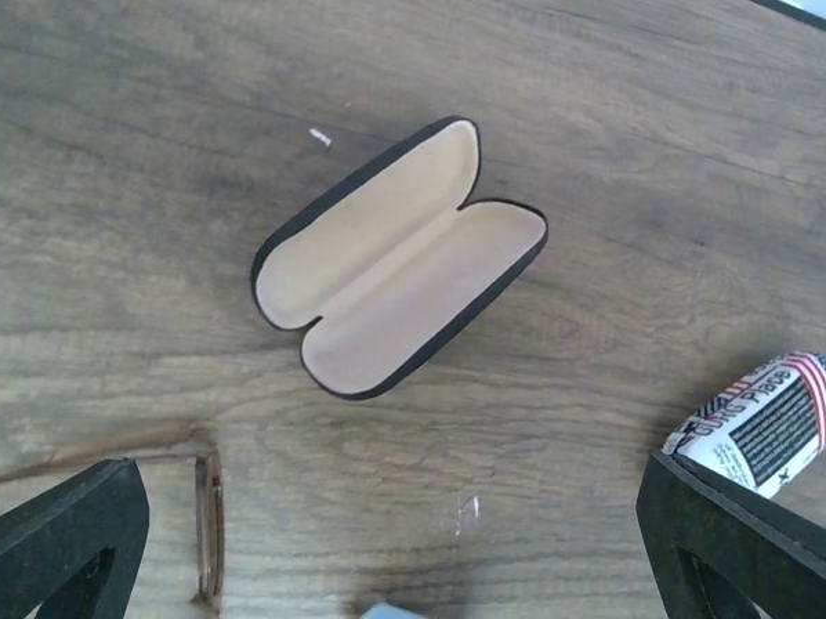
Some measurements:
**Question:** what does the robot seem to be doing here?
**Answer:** It may be approaching the case on the table, but nothing is gripped yet, so the exact task isn't clear.

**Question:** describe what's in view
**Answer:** A dark case with a cream lining lies on a worn wood-grain surface between two black gripper fingers, with a white printed cylindrical object at right and a small pale-blue object cut off at the bottom edge.

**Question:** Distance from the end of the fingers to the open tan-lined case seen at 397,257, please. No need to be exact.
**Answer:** 23 centimetres

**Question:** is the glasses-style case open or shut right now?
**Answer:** wide open

